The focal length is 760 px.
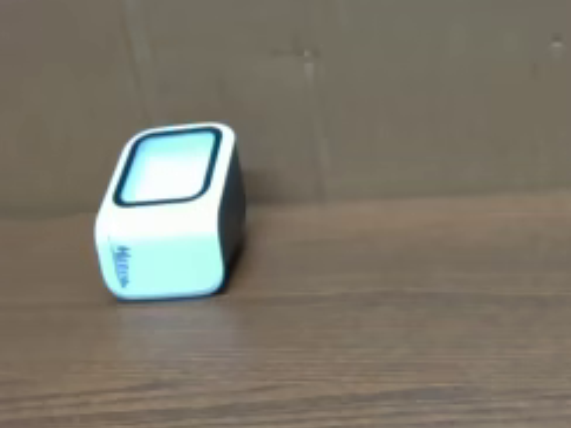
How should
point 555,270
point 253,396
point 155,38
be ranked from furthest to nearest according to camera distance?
point 155,38 → point 555,270 → point 253,396

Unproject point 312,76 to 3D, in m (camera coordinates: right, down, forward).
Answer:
(0.023, -0.112, 0.628)

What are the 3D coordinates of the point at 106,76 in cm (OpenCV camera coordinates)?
(-15.5, -12.0, 68.1)

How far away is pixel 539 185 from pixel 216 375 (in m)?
0.32

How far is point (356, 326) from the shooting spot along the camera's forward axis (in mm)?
470

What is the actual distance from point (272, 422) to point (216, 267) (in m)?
0.15

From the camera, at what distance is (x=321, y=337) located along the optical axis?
46.5 cm

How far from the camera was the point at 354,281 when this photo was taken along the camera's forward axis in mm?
521

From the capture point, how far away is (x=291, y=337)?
1.548 feet

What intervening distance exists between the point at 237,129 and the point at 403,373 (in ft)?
1.03

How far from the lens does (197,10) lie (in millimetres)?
633

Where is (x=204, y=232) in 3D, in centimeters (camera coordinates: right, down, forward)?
(-5.3, 1.3, 51.8)

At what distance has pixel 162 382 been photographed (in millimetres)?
450

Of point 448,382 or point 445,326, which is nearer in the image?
point 448,382

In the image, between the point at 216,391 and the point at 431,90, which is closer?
the point at 216,391

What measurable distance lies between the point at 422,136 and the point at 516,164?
0.08 meters

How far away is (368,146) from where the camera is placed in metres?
0.64

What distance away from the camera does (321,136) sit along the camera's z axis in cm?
64.7

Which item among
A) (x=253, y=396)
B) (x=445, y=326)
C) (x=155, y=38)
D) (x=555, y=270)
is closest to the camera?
(x=253, y=396)

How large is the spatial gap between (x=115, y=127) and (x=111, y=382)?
0.994 feet

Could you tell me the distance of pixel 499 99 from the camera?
0.59m

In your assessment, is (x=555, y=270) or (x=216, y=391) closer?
(x=216, y=391)

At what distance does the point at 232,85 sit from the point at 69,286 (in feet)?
0.70
